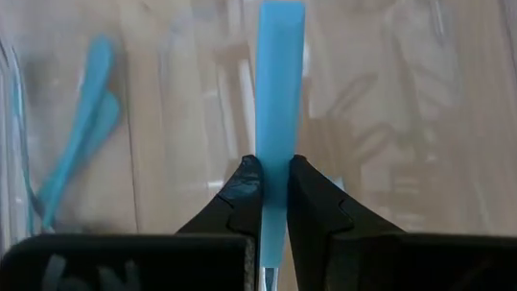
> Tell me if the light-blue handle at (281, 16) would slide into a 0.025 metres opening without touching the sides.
Yes
